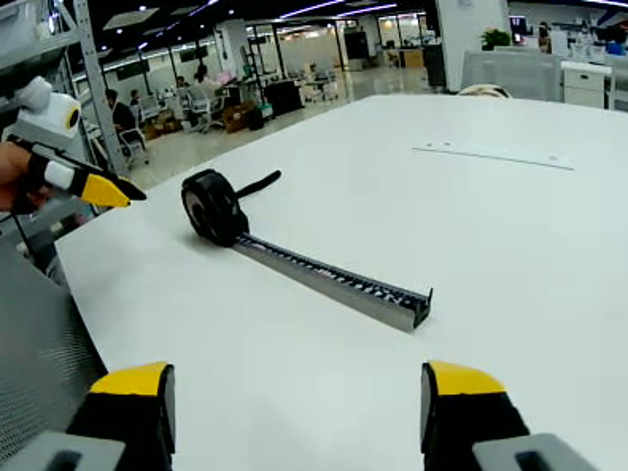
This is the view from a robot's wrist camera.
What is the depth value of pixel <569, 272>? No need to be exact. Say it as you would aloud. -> Twenty-four centimetres.
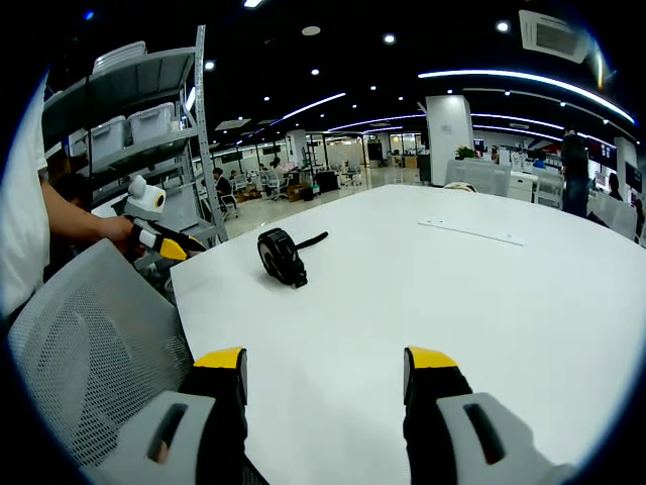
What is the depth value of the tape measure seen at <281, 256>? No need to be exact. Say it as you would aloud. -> Thirty-four centimetres.
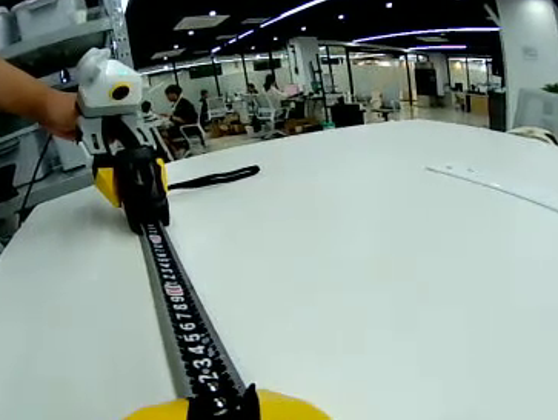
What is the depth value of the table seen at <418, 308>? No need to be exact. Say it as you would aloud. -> Seventeen centimetres.
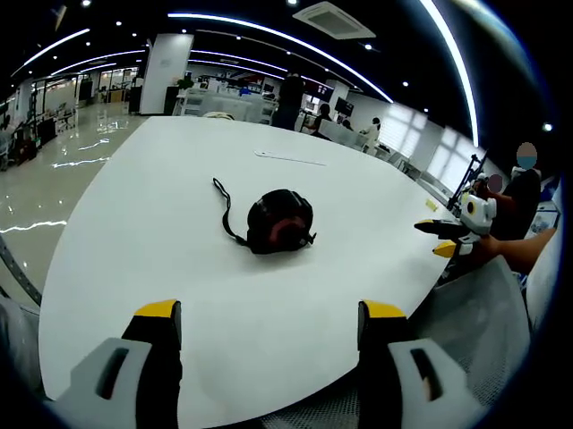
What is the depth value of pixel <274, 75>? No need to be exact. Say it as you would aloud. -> Five hundred five centimetres.
